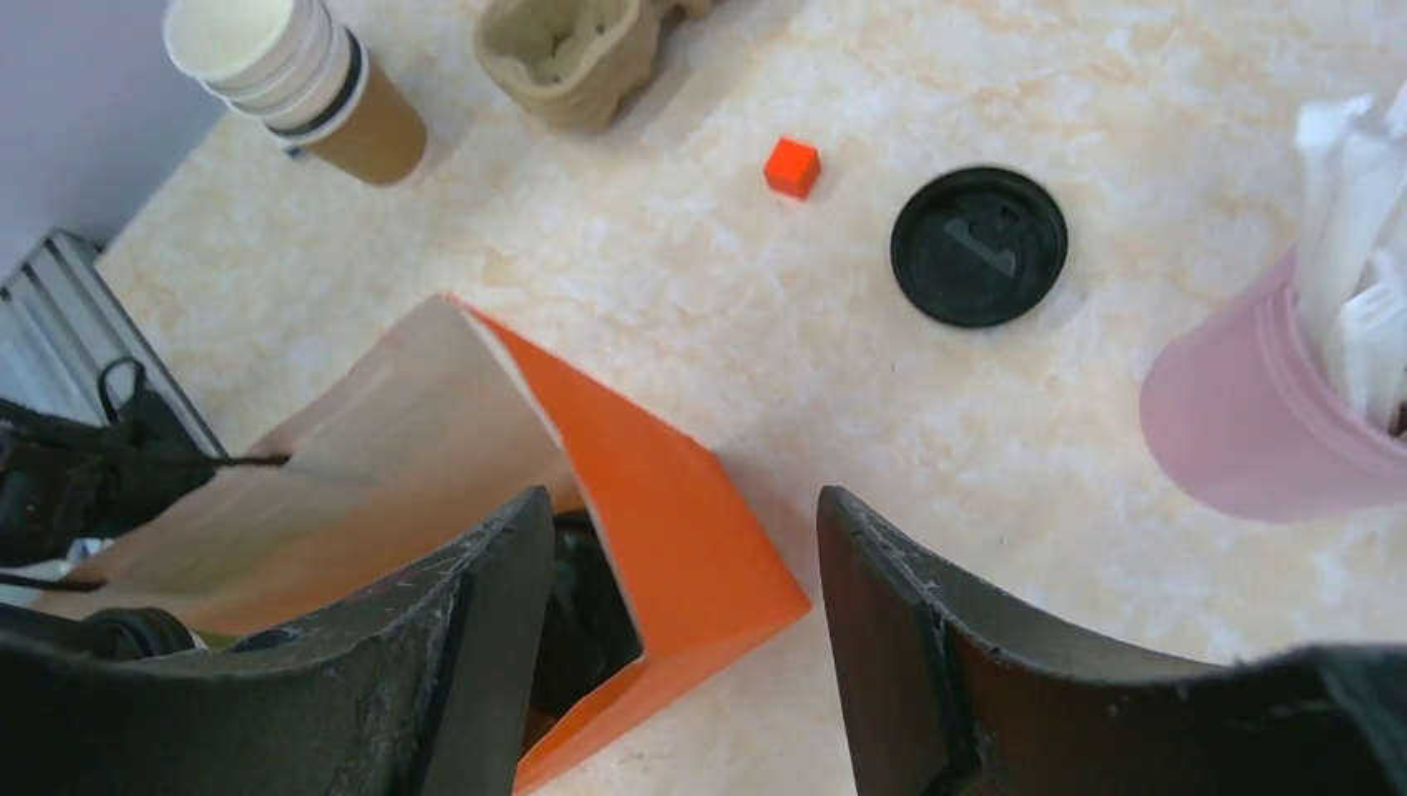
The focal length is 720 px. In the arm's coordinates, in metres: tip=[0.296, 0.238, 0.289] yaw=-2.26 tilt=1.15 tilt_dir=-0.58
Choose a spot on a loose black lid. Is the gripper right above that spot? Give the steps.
Loose black lid: at (978, 242)
Spot straight below the gripper: (811, 565)
Offset right in the image ≈ 0.104 m
Offset up in the image ≈ 0.177 m
Image right, in the arm's axes = (cos(yaw), sin(yaw)) = (cos(-2.26), sin(-2.26)) = (-0.636, -0.772)
Image up, in the arm's axes = (-sin(yaw), cos(yaw)) = (0.772, -0.636)
Move = offset right × image right + offset up × image up = 0.104 × (-0.636, -0.772) + 0.177 × (0.772, -0.636) = (0.070, -0.193) m
Target = tip + move = (0.296, 0.238) + (0.070, -0.193) = (0.366, 0.045) m
Length of the move = √(0.070² + (-0.193)²) = 0.205 m
Lined up (within 0.02 m)? 0.205 ≥ 0.02, so no
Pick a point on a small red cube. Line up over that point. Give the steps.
Small red cube: at (792, 168)
Spot straight below the gripper: (811, 565)
Offset right in the image ≈ 0.002 m
Offset up in the image ≈ 0.234 m
Image right, in the arm's axes = (cos(yaw), sin(yaw)) = (cos(-2.26), sin(-2.26)) = (-0.636, -0.772)
Image up, in the arm's axes = (-sin(yaw), cos(yaw)) = (0.772, -0.636)
Move = offset right × image right + offset up × image up = 0.002 × (-0.636, -0.772) + 0.234 × (0.772, -0.636) = (0.179, -0.150) m
Target = tip + move = (0.296, 0.238) + (0.179, -0.150) = (0.475, 0.088) m
Length of the move = √(0.179² + (-0.150)²) = 0.234 m
Lined up before the move (within 0.02 m)? 0.234 ≥ 0.02, so no
